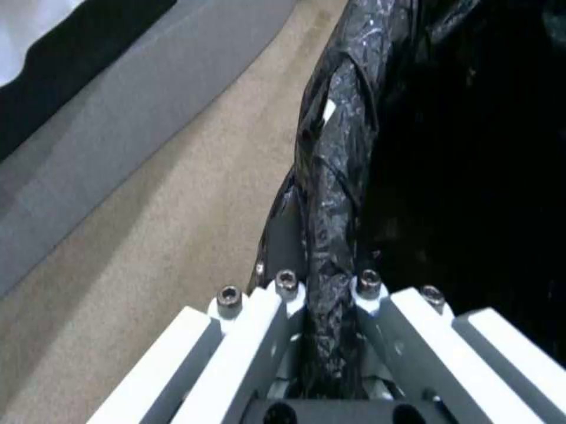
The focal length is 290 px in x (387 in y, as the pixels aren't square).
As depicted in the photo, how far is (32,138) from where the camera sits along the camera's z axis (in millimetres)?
403

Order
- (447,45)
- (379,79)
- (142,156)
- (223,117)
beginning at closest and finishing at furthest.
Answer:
1. (379,79)
2. (447,45)
3. (142,156)
4. (223,117)

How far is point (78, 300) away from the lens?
1.524 ft

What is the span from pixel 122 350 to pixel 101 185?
0.24 m

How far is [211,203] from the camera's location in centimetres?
56.8

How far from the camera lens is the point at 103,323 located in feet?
1.47

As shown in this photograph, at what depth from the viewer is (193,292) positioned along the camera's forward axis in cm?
48.0

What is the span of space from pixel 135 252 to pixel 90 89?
21.3cm

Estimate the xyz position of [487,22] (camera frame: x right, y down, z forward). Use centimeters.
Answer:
(11.9, -8.2, 16.5)

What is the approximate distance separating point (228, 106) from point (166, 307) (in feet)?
1.30

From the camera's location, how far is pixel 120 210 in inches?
21.68

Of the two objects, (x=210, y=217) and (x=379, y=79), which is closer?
(x=379, y=79)

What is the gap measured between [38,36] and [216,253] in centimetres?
32.4

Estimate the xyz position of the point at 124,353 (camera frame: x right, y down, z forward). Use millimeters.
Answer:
(-239, 161, 431)

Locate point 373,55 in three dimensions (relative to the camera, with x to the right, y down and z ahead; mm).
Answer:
(39, -50, 121)

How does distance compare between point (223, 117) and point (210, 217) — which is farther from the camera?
point (223, 117)

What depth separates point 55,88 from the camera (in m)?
0.38

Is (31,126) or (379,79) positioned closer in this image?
(379,79)

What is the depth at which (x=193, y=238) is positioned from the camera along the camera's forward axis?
52.9 centimetres

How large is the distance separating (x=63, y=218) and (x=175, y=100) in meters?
0.27

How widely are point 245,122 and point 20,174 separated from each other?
0.41m

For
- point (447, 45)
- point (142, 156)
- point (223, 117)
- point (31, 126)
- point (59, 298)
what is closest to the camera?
point (447, 45)

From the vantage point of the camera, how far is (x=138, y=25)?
0.49 meters
